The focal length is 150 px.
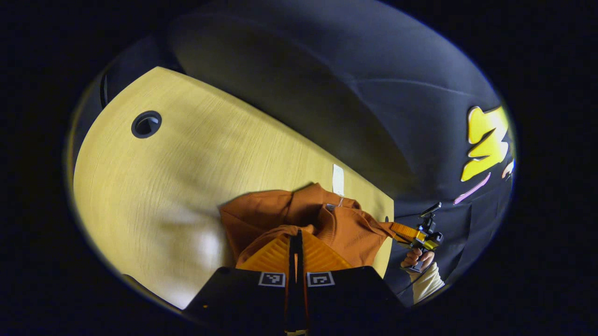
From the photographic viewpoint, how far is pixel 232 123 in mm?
218

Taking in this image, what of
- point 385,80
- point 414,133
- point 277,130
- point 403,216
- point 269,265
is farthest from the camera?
point 403,216

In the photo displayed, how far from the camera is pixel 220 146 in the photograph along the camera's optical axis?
0.20 meters

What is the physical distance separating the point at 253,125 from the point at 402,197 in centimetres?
66.5

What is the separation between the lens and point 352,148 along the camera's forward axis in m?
0.28

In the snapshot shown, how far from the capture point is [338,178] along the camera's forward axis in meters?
0.36

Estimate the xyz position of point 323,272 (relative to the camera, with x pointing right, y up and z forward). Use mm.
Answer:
(14, -65, 65)

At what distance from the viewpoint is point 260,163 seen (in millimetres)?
235

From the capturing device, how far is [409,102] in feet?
0.41

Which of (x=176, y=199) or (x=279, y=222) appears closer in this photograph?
(x=176, y=199)

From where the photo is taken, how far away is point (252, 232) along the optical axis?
7.22 inches

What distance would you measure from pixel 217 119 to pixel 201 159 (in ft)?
0.27

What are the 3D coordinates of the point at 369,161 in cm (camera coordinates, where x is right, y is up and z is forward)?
(16.7, 2.3, 31.7)

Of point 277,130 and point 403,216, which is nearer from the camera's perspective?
point 277,130

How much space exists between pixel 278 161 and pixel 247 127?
8.7cm

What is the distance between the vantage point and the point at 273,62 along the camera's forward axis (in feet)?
0.42

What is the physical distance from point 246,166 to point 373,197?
0.45m

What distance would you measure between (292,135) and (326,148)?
8.5 cm

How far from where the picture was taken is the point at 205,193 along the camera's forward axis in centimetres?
16.8

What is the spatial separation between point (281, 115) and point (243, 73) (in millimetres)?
107

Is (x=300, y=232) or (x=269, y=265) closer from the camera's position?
(x=269, y=265)

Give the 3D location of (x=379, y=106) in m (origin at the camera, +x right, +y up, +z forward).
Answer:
(0.104, 0.092, 0.153)

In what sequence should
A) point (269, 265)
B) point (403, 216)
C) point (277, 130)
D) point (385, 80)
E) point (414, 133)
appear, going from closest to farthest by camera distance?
point (269, 265), point (385, 80), point (414, 133), point (277, 130), point (403, 216)
